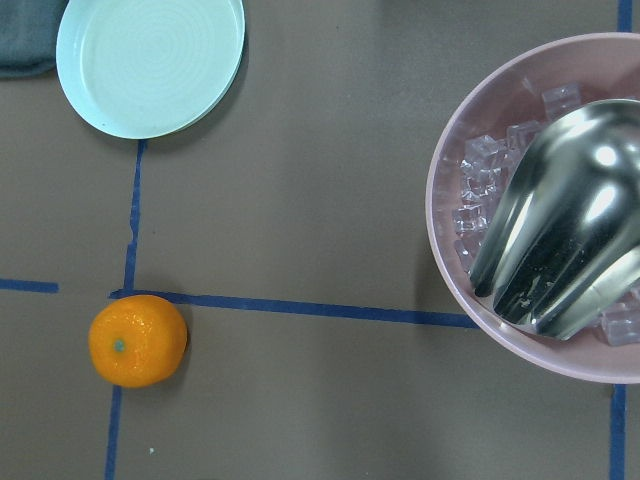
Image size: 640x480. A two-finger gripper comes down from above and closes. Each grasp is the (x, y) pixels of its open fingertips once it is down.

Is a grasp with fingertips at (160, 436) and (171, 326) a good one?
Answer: No

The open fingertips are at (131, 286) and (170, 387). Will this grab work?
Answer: Yes

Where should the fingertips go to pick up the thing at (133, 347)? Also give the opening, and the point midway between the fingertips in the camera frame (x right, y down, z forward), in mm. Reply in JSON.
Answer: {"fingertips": [[134, 286], [152, 393]], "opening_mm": 90, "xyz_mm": [-148, 84, 385]}

